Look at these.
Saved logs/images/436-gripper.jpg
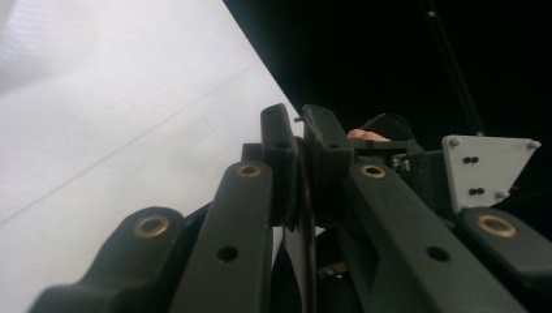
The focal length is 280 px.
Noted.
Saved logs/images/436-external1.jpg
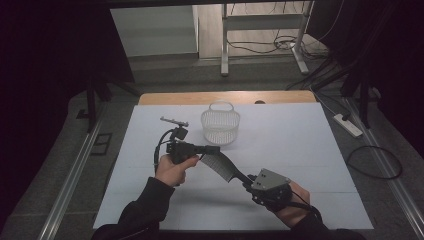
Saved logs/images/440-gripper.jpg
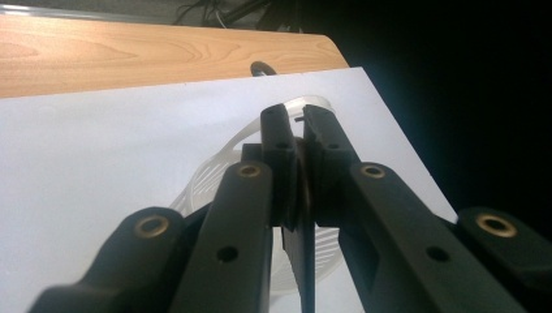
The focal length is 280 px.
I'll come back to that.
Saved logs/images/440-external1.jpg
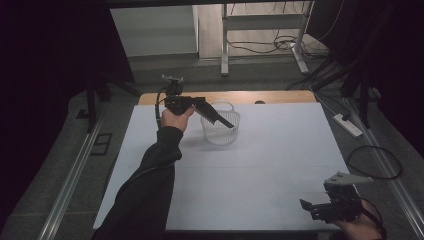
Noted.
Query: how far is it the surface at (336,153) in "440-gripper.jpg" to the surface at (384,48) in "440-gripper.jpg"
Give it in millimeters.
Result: 1165 mm
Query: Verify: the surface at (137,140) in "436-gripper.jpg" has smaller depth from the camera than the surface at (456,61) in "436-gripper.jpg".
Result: yep
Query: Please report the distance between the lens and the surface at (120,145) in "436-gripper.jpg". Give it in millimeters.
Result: 236 mm
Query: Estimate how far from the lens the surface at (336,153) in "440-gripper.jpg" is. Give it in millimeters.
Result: 85 mm
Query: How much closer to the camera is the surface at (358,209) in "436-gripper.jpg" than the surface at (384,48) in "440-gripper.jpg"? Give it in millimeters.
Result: 1022 mm
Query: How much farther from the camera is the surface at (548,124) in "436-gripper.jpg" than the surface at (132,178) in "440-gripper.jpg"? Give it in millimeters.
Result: 810 mm
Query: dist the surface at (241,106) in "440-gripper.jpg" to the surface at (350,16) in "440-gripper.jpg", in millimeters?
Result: 1048 mm
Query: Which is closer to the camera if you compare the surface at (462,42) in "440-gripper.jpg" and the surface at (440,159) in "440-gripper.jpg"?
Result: the surface at (462,42) in "440-gripper.jpg"
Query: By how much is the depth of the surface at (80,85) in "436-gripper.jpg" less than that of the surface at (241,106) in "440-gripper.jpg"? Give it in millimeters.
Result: 105 mm
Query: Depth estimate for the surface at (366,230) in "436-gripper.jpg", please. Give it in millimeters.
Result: 69 mm
